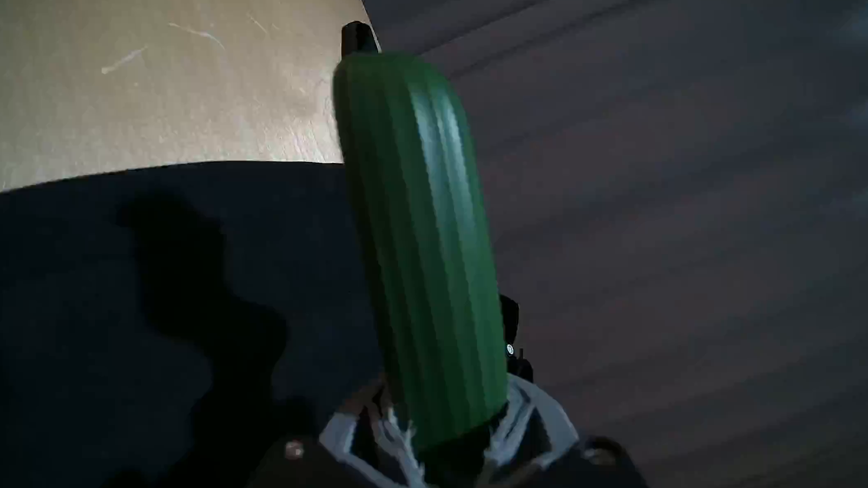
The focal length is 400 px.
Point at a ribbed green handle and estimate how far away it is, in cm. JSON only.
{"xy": [399, 114], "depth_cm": 7.7}
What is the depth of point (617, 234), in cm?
102.7
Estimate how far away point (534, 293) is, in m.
1.10
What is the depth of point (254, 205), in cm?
14.3
